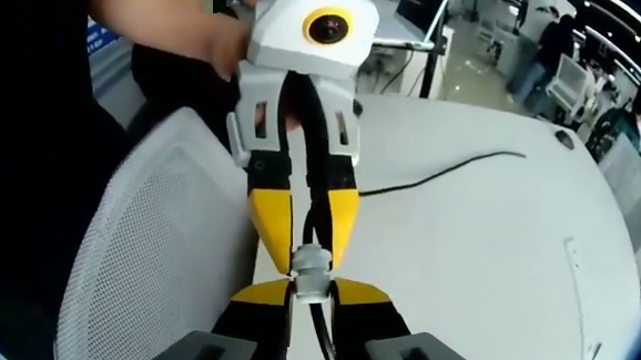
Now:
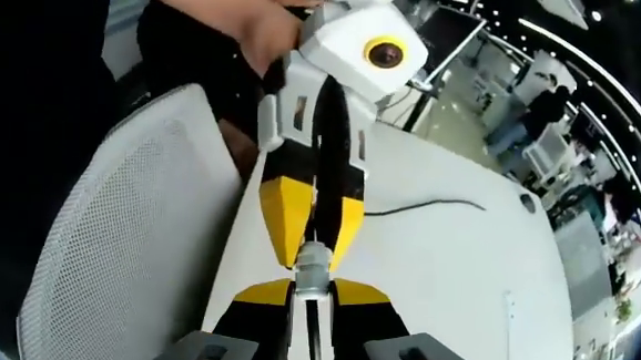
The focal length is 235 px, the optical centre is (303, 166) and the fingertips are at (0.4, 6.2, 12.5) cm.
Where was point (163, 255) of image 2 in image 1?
[193, 277]
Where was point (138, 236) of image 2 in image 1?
[162, 263]
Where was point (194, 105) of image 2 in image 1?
[191, 128]
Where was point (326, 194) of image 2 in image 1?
[317, 189]
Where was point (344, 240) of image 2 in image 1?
[340, 236]
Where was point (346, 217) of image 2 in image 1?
[337, 212]
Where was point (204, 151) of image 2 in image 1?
[210, 168]
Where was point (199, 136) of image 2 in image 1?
[201, 155]
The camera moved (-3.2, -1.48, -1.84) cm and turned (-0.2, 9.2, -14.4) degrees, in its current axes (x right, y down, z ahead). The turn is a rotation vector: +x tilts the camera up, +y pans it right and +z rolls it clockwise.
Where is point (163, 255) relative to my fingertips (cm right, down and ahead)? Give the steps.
Match in image 1: (193, 277)
Lens distortion: large, but it has little effect on this depth
Without the rotation = (193, 277) rotated by (0.2, -9.2, 14.4) degrees = (115, 249)
Parallax in x = 115 − 163 = -48 px
Pixels from centre = 115 − 303 = -188 px
Depth = (focal length × move right − pixels from centre × move ahead) ÷ parallax = (235 × (-3.2) − (-188) × (-1.84)) ÷ (-48) = (-752 − 345.92) ÷ (-48) = -1097.92 ÷ (-48) = 22.9 cm
Right of the camera ≈ -16.6 cm
Down from the camera ≈ 10.6 cm
From the fingertips = (right, down, depth) − fingertips = (-16.6, 10.6, 22.9) − (0.4, 6.2, 12.5) = (-17.0, 4.4, 10.4) cm
Between the fingers? no
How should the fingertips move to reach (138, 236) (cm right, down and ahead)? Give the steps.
Match in image 1: (162, 263)
Lens distortion: large, but it has little effect on this depth
Without the rotation = (162, 263) rotated by (0.2, -9.2, 14.4) degrees = (82, 227)
Parallax in x = 82 − 138 = -56 px
Pixels from centre = 82 − 303 = -221 px
Depth = (focal length × move right − pixels from centre × move ahead) ÷ parallax = (235 × (-3.2) − (-221) × (-1.84)) ÷ (-56) = (-752 − 406.64) ÷ (-56) = -1158.64 ÷ (-56) = 20.7 cm
Right of the camera ≈ -18.5 cm
Down from the camera ≈ 7.9 cm
From the fingertips = (right, down, depth) − fingertips = (-18.5, 7.9, 20.7) − (0.4, 6.2, 12.5) = (-18.9, 1.7, 8.2) cm
Between the fingers? no
